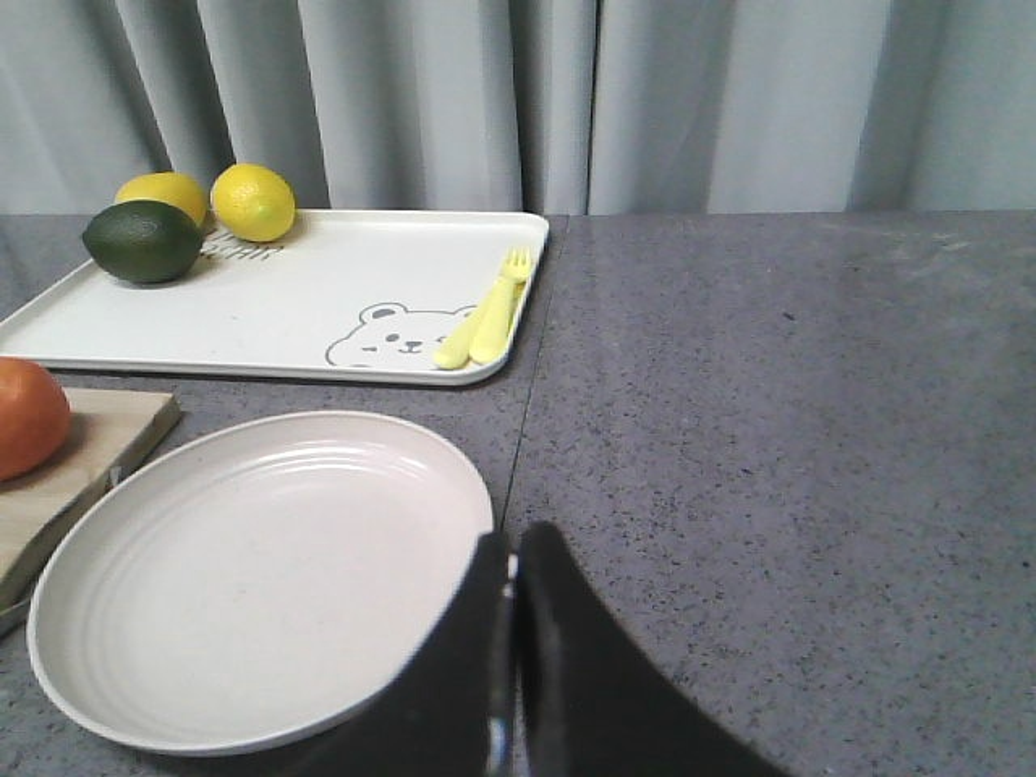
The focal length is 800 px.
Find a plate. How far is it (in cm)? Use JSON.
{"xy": [238, 598], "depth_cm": 36.5}
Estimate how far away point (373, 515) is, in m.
0.403
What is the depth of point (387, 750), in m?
0.064
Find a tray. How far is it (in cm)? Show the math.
Pixel: (358, 295)
Edges: (44, 292), (527, 299)
Size in the image = √((527 − 44)² + (299 − 292)²) = 483 px
Real size ≈ 37.5 cm
Distance from the camera = focal length × real size ÷ size in the image = 800 × 37.5 ÷ 483 = 62.1 cm
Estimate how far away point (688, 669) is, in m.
0.320
